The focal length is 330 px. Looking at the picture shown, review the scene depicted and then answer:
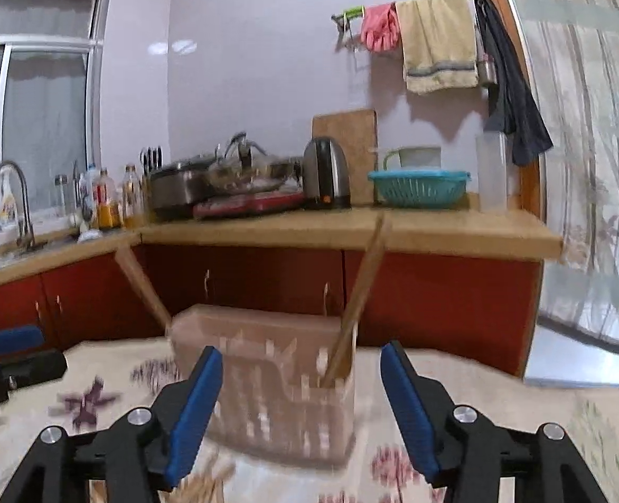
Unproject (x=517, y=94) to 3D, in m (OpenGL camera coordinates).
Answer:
(0.610, 0.471, -0.723)

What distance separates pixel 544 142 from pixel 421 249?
66.1cm

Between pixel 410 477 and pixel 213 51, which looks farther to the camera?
pixel 213 51

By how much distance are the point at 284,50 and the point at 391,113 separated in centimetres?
55.5

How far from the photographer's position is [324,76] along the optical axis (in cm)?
113.1

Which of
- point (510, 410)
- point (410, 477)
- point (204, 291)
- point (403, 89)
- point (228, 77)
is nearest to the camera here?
point (410, 477)

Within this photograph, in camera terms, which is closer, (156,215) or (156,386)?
(156,386)

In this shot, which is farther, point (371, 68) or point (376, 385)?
point (371, 68)

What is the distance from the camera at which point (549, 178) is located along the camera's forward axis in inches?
37.51

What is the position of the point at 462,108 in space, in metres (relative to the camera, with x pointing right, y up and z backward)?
(0.507, 0.477, -0.913)

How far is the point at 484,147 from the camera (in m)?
0.719

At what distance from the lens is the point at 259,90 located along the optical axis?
1.291 m

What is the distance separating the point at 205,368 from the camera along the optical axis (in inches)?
3.84

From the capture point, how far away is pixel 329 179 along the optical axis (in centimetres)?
91.7

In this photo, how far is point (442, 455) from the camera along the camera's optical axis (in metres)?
0.063

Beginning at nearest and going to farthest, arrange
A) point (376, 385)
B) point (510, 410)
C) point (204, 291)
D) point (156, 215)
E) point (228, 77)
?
point (510, 410), point (376, 385), point (204, 291), point (156, 215), point (228, 77)

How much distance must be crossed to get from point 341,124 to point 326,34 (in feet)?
1.352

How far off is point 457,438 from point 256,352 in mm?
204

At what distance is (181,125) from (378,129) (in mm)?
1096

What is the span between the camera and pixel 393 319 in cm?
59.6

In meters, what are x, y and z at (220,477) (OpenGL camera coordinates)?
(-0.089, -0.228, -0.261)

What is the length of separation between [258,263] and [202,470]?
510 millimetres

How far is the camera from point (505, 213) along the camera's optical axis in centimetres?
72.7
